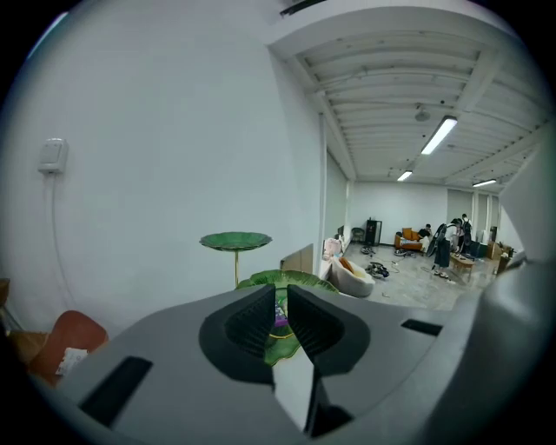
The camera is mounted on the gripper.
need distance the leaf dish at pixel x=301, y=279 to the spot at pixel x=262, y=117
In millimeters, please.
=> approximately 851 mm
need distance the spot at pixel x=360, y=265 to the spot at pixel x=322, y=316
In millimeters, please.
=> approximately 3635 mm
need distance the spot at pixel x=280, y=166 to the spot at pixel x=347, y=161
In millimeters, please.
=> approximately 2942 mm
need distance the spot at pixel x=194, y=110 to the spot at pixel x=319, y=299
In millimeters, please.
=> approximately 662 mm
